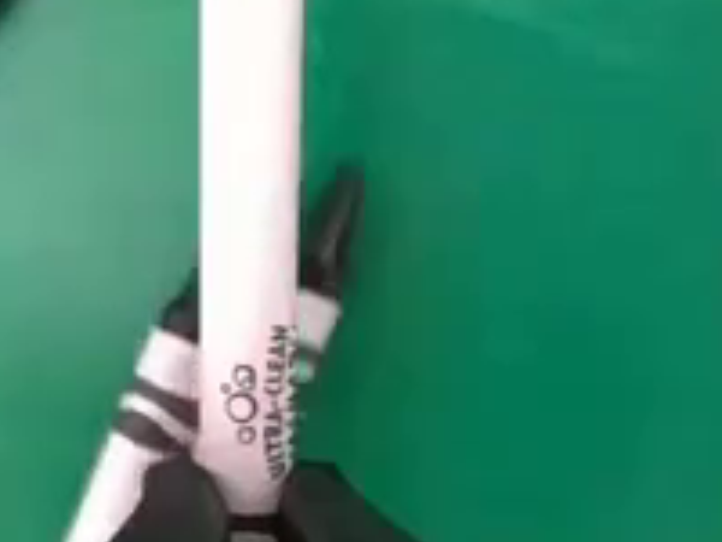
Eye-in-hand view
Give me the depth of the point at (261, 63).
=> 9.6 centimeters
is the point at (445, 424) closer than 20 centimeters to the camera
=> Yep
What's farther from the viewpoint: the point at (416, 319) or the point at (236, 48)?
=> The point at (416, 319)
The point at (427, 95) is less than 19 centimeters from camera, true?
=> Yep
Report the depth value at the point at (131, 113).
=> 12.3 centimeters
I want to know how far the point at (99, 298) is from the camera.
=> 12.4 centimeters
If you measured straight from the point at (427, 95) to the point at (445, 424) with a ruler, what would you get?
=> 3.4 centimeters
